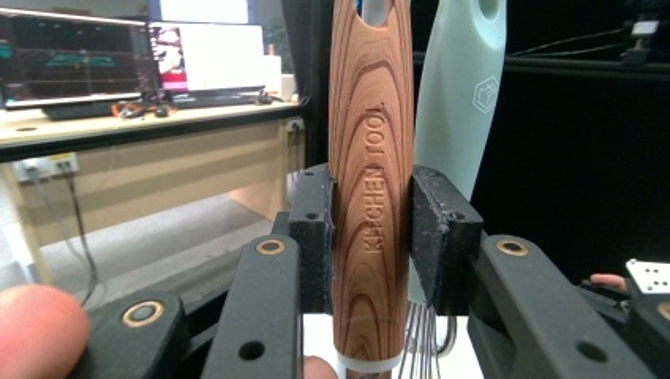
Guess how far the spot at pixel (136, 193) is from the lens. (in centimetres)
Close to 141.8cm.
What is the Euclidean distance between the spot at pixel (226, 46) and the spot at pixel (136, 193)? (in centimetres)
Around 93.5cm, point to point.
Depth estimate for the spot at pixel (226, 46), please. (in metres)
Roughly 1.854m.
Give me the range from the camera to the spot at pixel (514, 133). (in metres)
1.090m.
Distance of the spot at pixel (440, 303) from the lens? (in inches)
About 3.1in.
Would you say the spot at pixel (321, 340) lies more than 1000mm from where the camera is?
no
